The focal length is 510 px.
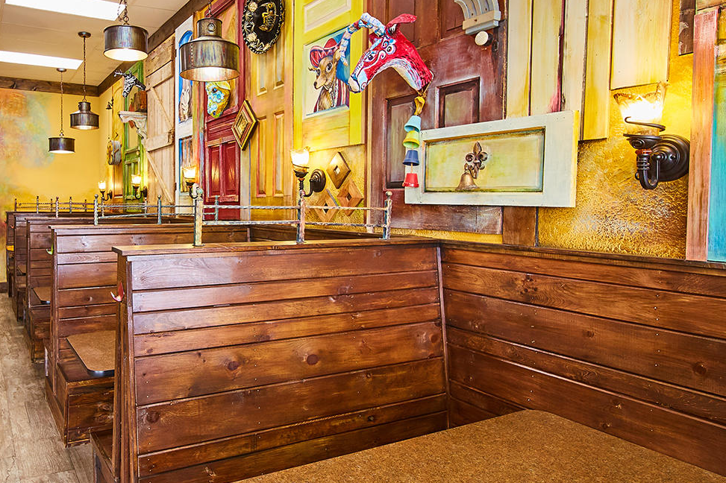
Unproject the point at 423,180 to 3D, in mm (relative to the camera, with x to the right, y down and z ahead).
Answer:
(262, -342, 2987)

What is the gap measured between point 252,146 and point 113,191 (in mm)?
5183

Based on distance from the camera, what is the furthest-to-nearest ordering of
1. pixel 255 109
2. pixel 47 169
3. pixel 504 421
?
pixel 47 169 → pixel 255 109 → pixel 504 421

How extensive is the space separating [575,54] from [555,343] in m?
1.18

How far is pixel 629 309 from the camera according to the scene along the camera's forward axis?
85.9 inches

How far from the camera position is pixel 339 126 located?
11.9ft

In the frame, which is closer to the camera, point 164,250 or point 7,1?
point 164,250

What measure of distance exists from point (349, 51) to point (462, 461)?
107 inches

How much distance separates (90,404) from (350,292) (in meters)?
1.97

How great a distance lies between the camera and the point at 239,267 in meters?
1.80

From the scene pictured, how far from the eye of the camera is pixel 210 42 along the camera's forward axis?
3273mm

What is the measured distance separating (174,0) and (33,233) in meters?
3.27

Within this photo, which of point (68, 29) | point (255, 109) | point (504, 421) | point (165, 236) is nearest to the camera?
point (504, 421)

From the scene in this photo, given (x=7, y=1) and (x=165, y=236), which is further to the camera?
(x=7, y=1)

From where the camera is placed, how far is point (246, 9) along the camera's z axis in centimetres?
447

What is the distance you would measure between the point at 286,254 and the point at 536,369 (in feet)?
3.78

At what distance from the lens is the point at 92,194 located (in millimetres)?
8827

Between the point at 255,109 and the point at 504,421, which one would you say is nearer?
the point at 504,421

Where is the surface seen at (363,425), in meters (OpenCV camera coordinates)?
(-0.04, 0.74, 2.17)

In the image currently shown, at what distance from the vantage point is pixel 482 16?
8.77 ft

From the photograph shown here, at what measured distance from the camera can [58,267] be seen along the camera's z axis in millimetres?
2887

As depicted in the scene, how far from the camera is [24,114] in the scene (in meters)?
7.87

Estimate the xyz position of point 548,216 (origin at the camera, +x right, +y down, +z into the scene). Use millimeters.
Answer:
(711, -115, 2499)
